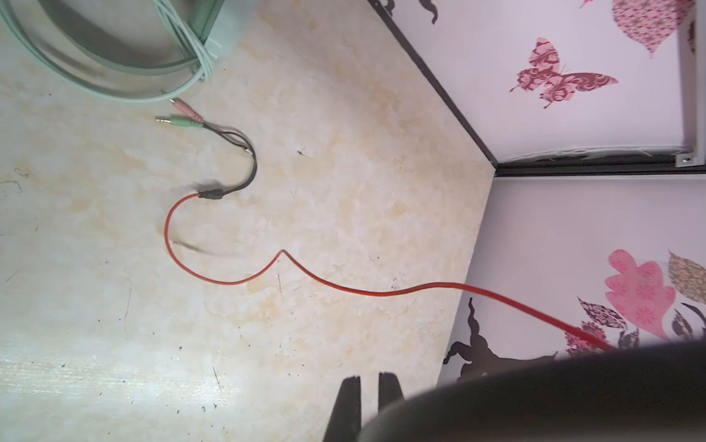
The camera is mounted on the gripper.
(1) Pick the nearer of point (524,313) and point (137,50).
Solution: Point (137,50).
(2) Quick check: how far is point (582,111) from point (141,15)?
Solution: 800 millimeters.
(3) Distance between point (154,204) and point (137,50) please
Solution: 158 millimeters.
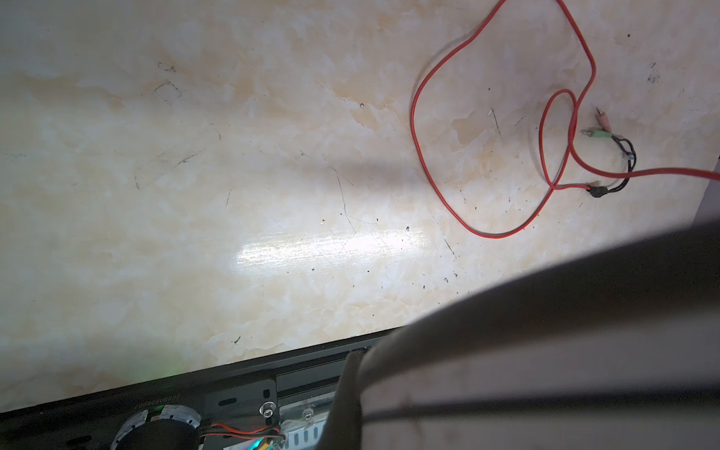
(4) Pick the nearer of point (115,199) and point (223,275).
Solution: Point (115,199).
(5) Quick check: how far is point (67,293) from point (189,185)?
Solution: 116 millimeters.
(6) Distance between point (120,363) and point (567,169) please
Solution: 515 millimeters.
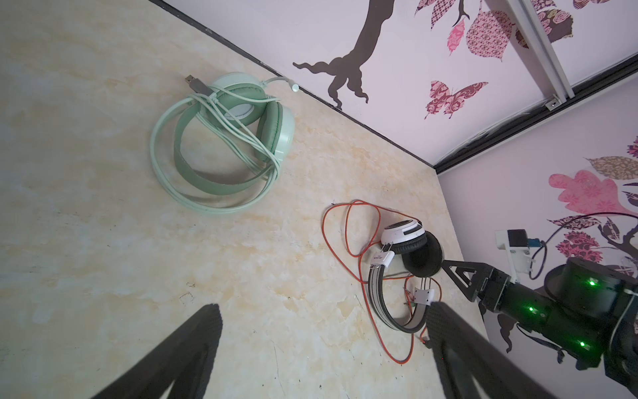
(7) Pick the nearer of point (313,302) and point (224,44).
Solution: Point (313,302).
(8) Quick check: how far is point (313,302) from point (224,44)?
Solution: 539 millimeters.
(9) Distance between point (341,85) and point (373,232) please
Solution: 395 millimeters.
